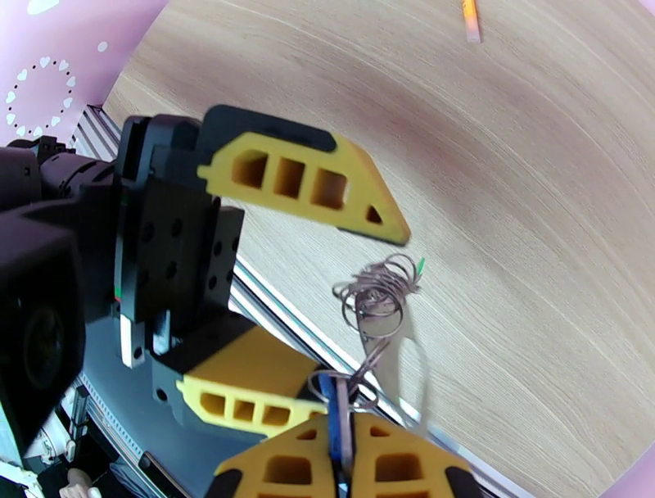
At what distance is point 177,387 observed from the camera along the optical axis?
0.105 m

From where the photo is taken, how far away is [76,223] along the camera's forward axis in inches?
3.94

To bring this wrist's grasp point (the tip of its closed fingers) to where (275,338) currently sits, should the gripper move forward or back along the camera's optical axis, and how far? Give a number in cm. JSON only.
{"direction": "forward", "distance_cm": 5.9}

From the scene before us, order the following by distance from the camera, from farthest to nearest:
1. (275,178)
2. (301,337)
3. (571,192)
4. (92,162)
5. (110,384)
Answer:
(110,384) → (301,337) → (571,192) → (92,162) → (275,178)

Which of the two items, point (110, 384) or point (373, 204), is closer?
point (373, 204)

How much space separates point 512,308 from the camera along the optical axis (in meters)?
0.328

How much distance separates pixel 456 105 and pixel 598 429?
0.444m

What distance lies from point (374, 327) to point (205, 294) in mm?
255

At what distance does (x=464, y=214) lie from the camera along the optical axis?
336 millimetres

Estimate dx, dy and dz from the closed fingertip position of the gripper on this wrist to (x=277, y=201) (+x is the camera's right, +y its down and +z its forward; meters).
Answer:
(-0.019, -0.064, 0.001)

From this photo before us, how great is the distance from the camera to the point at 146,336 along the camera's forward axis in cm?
12.1

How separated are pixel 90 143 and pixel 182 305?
60.9 cm

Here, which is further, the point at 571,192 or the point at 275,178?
the point at 571,192

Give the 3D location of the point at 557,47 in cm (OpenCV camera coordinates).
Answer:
(26.0, -25.1, 28.2)

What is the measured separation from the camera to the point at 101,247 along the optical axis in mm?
104

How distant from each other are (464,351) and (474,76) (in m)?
0.303

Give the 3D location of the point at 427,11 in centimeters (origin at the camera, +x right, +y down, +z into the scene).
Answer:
(10.6, -29.7, 32.2)

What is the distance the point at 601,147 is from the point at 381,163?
263 millimetres

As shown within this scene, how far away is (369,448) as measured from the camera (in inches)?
2.76

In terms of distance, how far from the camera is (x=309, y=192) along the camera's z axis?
9.0cm

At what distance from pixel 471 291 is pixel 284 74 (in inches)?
13.12

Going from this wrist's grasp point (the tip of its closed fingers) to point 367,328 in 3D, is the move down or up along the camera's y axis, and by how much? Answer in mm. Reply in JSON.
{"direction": "down", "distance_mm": 27}

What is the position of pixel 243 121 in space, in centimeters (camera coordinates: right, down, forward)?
(-2.5, -3.6, 8.3)

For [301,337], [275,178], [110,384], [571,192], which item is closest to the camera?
[275,178]

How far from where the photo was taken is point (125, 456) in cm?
53.7

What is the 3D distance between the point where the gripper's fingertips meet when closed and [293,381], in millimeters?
36

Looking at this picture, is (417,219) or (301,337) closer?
(417,219)
